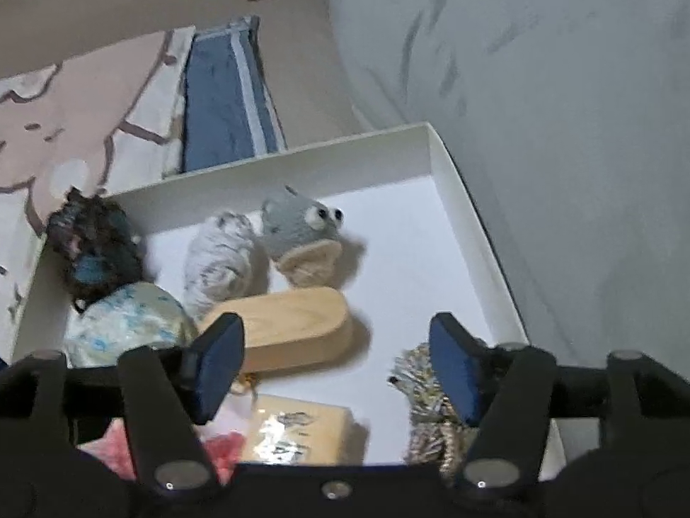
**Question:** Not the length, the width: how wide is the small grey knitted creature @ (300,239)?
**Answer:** The real width of the small grey knitted creature @ (300,239) is roughly 5.5 cm.

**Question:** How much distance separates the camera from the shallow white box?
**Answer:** Along the camera's viewing axis, the shallow white box is 36.1 cm out.

